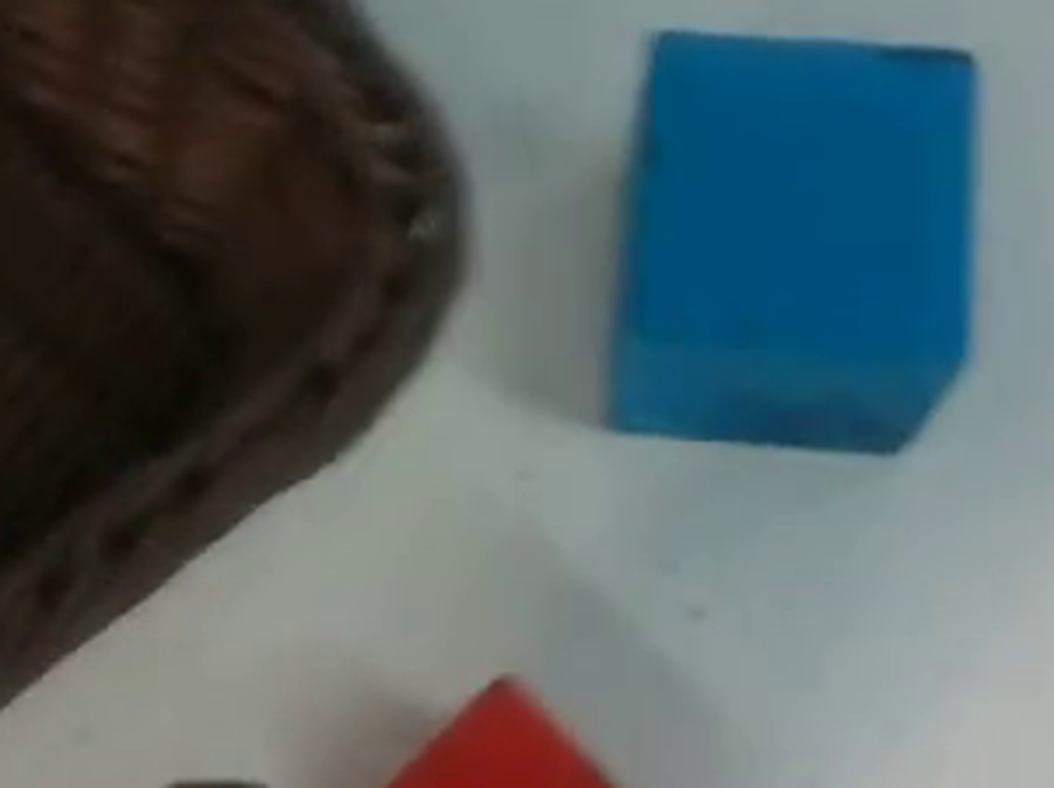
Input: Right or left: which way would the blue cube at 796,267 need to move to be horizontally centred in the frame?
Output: left
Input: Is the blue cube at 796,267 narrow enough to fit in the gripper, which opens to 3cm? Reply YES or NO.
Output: NO
